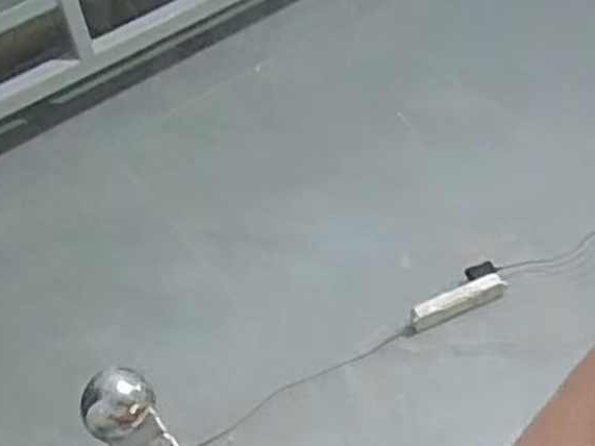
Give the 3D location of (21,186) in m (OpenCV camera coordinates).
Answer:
(-0.620, -0.083, 1.757)

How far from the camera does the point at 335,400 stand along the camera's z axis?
56.92 inches

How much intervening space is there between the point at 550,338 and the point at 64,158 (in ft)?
3.670

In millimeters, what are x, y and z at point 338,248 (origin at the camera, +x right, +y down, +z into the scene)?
(87, 55, 1677)

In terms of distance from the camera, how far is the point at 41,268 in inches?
66.68

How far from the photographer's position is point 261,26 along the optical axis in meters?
2.266

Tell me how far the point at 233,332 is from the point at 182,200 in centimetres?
34.4

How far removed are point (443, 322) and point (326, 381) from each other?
9.95 inches

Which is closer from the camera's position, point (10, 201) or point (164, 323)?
point (164, 323)

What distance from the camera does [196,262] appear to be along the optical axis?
168.1 cm

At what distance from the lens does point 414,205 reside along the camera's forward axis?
1.772 metres

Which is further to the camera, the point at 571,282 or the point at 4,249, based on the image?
the point at 4,249

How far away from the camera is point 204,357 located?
1.516 meters

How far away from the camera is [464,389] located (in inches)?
57.54

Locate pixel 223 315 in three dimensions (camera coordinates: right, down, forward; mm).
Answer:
(-151, 188, 1598)

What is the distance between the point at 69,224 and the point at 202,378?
489 mm

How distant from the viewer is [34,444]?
4.710ft

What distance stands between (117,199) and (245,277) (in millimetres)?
349

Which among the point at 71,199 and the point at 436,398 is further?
the point at 71,199

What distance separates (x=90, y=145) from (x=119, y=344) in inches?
21.33

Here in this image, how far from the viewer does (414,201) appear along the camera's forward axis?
69.97 inches
